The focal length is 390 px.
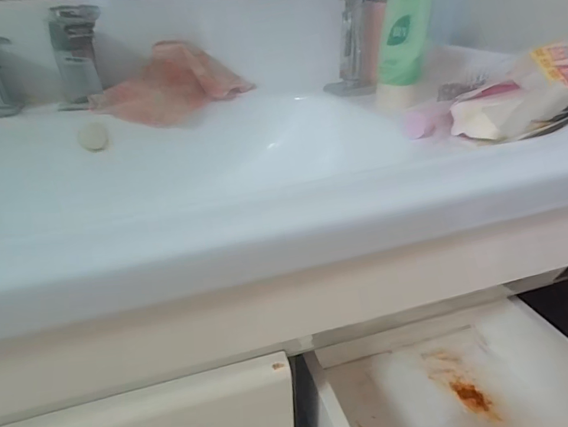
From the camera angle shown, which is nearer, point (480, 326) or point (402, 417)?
point (402, 417)

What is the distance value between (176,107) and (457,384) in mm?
456

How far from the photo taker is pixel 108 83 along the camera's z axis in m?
0.50

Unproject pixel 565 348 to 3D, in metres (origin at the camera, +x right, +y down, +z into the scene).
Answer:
(0.264, 0.127, 0.362)

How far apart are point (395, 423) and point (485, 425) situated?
0.08 m

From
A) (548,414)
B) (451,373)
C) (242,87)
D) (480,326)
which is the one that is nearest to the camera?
(548,414)

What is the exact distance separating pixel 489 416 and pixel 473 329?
4.25 inches

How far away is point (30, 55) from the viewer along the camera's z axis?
0.48m

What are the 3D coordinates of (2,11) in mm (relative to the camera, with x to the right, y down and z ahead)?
(-336, -240, 460)

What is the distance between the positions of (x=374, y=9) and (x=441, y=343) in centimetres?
41.0

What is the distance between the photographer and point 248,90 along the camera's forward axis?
52.0 centimetres

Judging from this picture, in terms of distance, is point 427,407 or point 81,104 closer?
point 427,407

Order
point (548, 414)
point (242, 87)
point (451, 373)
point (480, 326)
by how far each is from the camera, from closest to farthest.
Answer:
point (548, 414) < point (451, 373) < point (480, 326) < point (242, 87)

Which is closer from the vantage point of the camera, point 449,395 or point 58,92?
point 449,395

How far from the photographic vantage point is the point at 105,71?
493 millimetres

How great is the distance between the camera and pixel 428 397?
39.5 centimetres

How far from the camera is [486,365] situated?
428 mm

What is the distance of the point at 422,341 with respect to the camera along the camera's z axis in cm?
45.5

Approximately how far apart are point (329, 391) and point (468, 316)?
0.24 metres

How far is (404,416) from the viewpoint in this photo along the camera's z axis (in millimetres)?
378

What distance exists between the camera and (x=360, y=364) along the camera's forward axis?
428 millimetres

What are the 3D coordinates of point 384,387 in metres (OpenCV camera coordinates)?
(0.106, 0.182, 0.405)

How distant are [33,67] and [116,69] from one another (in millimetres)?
95
